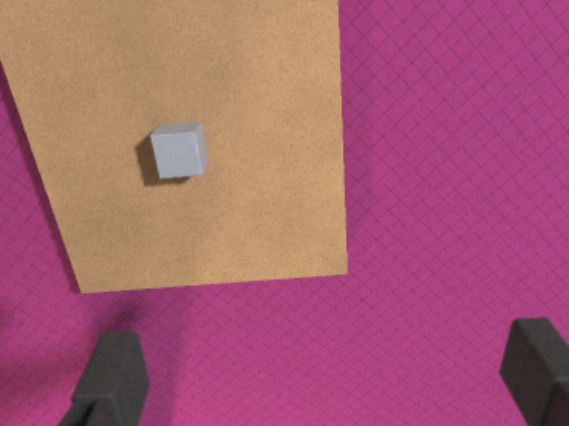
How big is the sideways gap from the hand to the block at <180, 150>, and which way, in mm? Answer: About 81 millimetres left, I think.
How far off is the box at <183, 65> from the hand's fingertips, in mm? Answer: 284 millimetres.
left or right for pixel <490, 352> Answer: From what I can see, right.
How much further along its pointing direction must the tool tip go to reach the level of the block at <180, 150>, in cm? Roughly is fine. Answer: Approx. 24 centimetres.
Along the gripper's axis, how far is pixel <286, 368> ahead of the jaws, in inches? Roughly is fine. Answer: 12 inches ahead.
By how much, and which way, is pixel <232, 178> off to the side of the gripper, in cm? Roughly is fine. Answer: 5 centimetres left, approximately.
